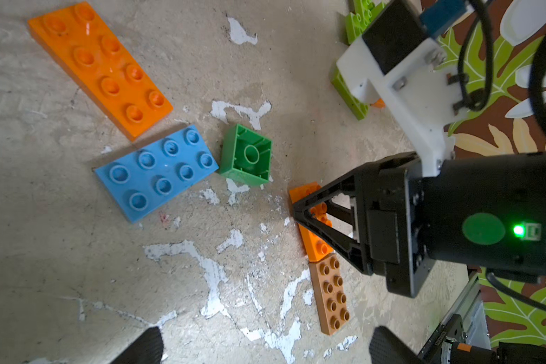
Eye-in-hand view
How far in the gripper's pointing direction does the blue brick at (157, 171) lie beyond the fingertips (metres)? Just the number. 0.071
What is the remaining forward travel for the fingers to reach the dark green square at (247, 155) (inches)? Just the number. 4.3
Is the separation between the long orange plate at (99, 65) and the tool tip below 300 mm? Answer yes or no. yes
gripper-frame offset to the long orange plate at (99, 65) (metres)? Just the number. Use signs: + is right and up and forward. [-0.091, 0.094, 0.083]
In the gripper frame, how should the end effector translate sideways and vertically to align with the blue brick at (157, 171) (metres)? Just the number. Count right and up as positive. [-0.066, 0.043]
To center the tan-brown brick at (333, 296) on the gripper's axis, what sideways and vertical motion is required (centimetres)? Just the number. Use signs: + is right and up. [6.1, -8.4]
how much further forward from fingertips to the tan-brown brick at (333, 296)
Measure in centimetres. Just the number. 10.3
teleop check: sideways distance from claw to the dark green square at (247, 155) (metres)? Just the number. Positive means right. -0.016
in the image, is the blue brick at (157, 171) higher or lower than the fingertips higher
